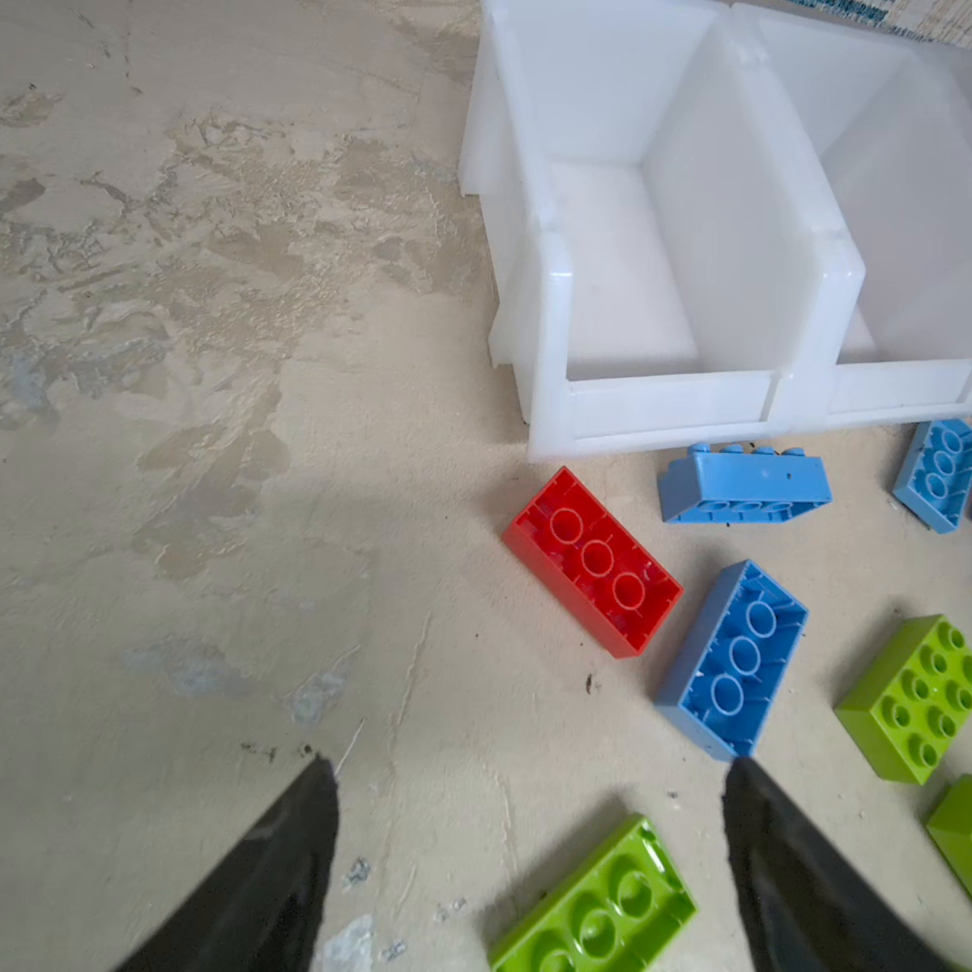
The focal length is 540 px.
(1) With left and right reversed by mistake, which of the red lego located at [573, 544] or the blue lego located at [731, 666] would be picked as 'the one on the left'?
Solution: the blue lego
(2) Trimming one side off the image so that the blue lego located at [731, 666] is cut out, which side goes, the left or right?
Solution: right
